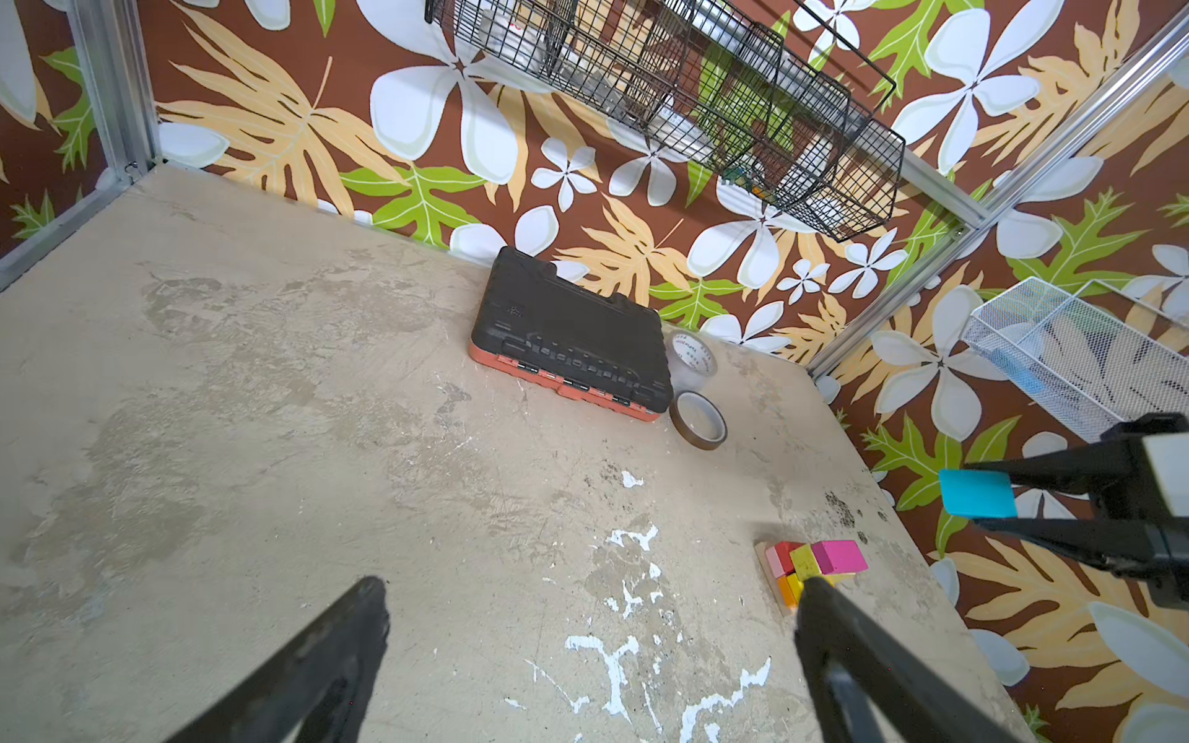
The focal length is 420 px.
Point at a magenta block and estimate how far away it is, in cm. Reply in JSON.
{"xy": [840, 558], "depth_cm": 43.3}
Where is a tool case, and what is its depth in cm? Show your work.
Position in the image: (579, 342)
Edges: (483, 299), (668, 373)
Span in pixels = √((668 - 483)² + (373 - 299)²) = 199 px
True span ≈ 25.7 cm
Distance = focal length × true span / span in pixels = 420 × 25.7 / 199 = 54.2 cm
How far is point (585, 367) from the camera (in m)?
0.50
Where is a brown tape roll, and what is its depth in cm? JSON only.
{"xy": [700, 421], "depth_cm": 63.2}
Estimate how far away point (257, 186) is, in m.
0.56
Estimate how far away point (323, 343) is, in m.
0.43
